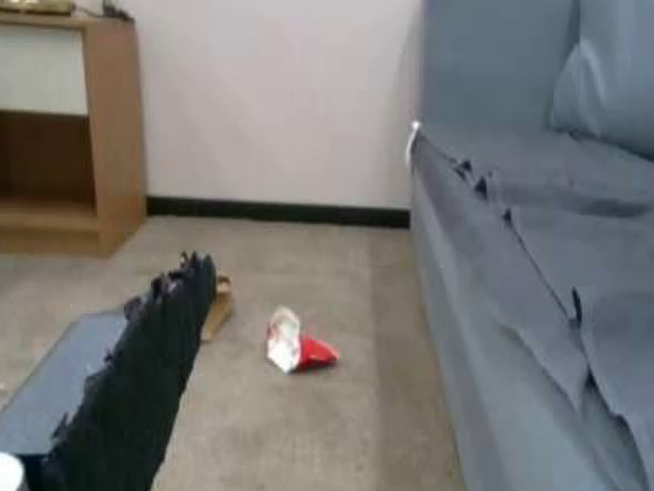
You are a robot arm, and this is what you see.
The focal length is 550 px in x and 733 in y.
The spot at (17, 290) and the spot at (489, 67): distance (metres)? Roughly 1.24 m in a straight line.
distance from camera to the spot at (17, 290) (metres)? The spot at (17, 290) sits about 1.31 m away.
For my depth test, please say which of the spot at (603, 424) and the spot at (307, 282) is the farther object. The spot at (307, 282) is more distant.
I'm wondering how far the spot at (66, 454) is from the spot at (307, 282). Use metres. About 1.32 m.
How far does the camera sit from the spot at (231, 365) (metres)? I'd estimate 1.07 m.
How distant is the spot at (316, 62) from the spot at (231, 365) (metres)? Somewhere around 0.85 m.
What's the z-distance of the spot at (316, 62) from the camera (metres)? Depth: 1.67 m.
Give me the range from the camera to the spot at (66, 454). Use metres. Its depth is about 0.07 m.
